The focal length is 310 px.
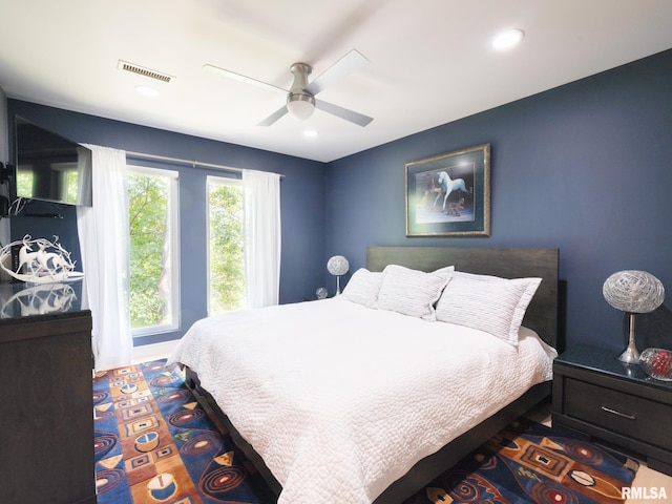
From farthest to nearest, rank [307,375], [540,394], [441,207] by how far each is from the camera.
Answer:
[441,207] > [540,394] > [307,375]

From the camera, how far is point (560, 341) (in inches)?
100

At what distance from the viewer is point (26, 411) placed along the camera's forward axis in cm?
120

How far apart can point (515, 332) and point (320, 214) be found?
3252 mm

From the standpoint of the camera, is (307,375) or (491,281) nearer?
(307,375)

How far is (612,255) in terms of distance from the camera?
228 cm

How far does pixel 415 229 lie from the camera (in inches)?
142

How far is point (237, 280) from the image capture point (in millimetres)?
4133

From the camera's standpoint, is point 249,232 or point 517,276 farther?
point 249,232

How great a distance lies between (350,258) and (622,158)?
9.91 feet

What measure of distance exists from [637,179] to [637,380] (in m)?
1.35

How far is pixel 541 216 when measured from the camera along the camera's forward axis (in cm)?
264

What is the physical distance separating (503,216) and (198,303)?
11.4 ft

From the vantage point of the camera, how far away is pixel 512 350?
2.10m

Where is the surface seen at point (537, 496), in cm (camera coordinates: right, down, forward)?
(101, 123, 157)

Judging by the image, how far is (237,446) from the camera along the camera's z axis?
189cm

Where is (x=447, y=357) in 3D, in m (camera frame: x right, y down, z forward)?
(0.64, 0.60, 1.79)

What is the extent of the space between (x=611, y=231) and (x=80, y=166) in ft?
14.5

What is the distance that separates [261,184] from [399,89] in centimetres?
216

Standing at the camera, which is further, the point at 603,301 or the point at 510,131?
the point at 510,131

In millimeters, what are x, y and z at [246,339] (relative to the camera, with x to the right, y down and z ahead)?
(-598, 584, 2082)

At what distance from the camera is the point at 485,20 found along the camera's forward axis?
1.73m

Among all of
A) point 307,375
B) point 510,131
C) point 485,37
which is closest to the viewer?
point 307,375
